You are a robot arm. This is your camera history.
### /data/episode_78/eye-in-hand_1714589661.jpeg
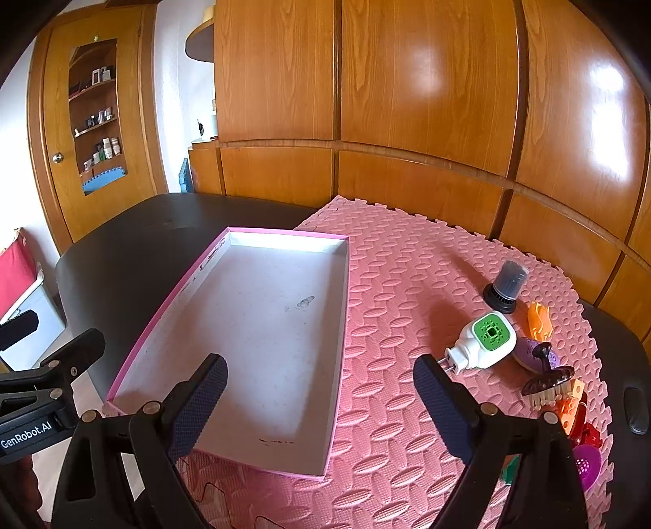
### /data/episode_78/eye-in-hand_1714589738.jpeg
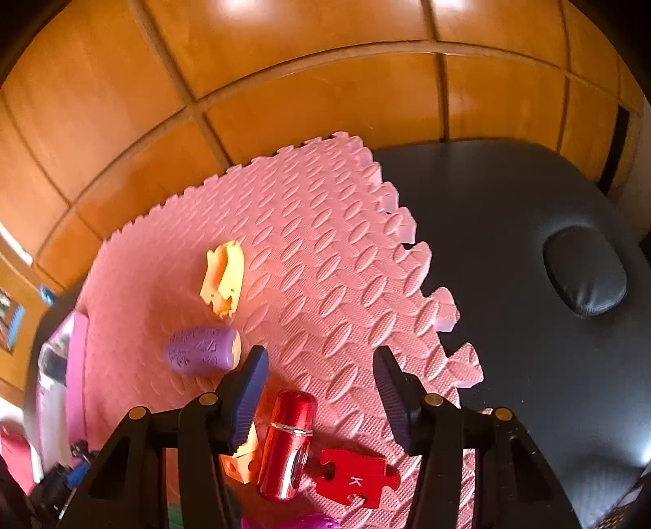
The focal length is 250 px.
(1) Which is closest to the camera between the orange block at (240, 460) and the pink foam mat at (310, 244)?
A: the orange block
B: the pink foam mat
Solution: A
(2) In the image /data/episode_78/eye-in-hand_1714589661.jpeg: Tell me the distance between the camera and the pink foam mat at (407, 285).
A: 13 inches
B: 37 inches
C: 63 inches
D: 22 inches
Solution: A
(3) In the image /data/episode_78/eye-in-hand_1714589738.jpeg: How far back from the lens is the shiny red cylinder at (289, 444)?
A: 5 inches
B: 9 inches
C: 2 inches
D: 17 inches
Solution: A
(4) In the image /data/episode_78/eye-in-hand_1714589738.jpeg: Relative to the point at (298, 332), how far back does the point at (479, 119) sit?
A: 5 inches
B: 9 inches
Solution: A
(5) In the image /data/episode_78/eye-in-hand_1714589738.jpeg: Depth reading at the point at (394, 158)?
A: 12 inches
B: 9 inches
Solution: A
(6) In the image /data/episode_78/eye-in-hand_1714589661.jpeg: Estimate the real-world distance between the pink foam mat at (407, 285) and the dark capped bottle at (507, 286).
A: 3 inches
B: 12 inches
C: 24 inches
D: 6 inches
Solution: D
